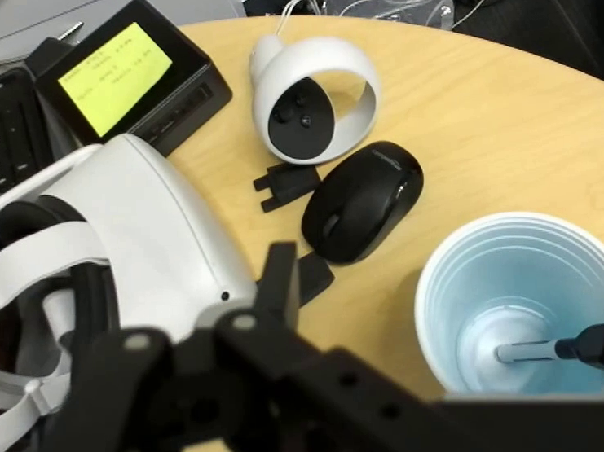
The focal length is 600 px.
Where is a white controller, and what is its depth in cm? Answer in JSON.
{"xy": [315, 95], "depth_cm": 44.5}
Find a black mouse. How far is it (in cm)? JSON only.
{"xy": [362, 203], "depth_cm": 39.7}
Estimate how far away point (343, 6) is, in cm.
137.7
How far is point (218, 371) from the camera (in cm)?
11.1
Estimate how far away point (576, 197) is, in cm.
40.1
